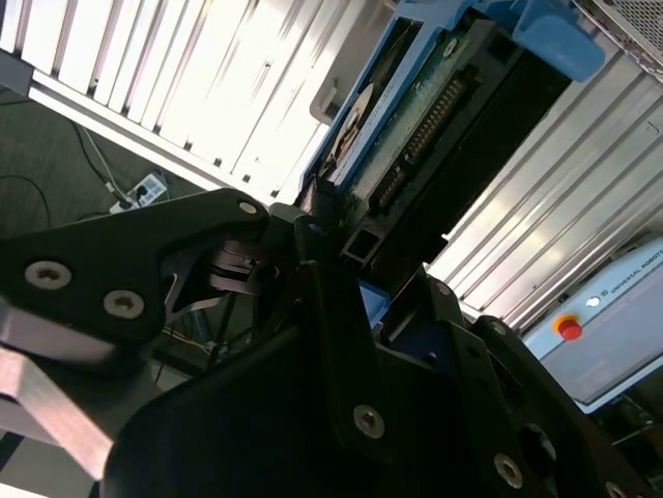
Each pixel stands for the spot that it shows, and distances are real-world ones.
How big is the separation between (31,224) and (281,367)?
5.974ft

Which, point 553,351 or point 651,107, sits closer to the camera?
point 651,107

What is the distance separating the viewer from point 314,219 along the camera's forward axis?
0.423 feet

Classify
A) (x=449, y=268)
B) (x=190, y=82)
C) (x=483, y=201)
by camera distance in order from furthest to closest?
1. (x=449, y=268)
2. (x=483, y=201)
3. (x=190, y=82)

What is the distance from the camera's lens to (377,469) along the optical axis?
0.214 feet

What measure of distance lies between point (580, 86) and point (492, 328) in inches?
17.91

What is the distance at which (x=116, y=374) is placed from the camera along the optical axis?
6.9 centimetres

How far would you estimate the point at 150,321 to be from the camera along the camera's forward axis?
0.071 m

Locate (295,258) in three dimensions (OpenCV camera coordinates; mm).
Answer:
(-9, 4, 113)

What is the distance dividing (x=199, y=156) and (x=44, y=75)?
0.609ft

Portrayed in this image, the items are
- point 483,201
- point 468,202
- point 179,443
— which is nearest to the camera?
point 179,443

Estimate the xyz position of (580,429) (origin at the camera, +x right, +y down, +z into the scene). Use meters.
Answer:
(0.060, 0.043, 0.096)

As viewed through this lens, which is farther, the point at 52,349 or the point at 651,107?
the point at 651,107

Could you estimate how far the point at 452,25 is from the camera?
0.377 feet

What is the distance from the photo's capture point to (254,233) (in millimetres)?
113

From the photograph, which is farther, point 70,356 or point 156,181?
point 156,181

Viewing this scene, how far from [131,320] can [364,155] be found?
9.8 cm

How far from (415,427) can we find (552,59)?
86 mm

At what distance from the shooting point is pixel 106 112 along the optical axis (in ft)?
1.566

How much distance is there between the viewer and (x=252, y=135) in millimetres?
494

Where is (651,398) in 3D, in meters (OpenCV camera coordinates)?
(1.502, 0.715, 1.898)

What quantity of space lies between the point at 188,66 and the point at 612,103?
1.590ft

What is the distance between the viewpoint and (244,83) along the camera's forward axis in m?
0.462
